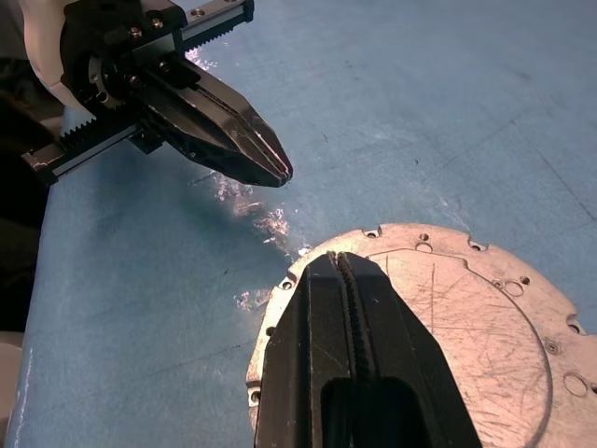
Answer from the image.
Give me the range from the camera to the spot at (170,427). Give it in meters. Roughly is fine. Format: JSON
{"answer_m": 0.13}
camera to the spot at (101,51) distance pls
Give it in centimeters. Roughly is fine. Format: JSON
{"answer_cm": 13}
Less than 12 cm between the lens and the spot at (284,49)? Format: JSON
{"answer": false}
